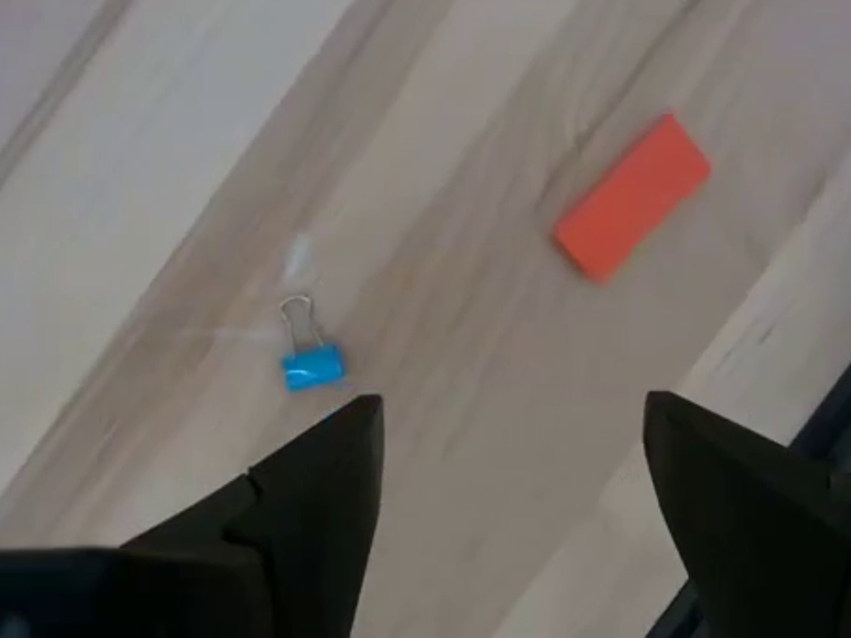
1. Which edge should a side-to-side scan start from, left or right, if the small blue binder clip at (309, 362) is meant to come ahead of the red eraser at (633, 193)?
Left
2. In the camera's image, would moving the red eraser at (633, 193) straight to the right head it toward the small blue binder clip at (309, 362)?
No
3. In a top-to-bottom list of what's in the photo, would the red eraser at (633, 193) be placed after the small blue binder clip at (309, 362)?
No
